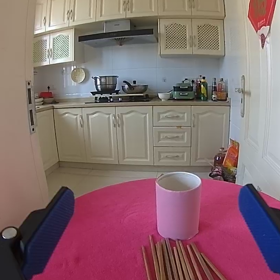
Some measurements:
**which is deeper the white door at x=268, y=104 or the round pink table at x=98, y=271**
white door

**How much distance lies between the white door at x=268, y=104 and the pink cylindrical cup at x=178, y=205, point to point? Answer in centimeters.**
70

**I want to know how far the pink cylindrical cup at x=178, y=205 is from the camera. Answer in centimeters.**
34

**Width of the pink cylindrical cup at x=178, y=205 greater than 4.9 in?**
No.

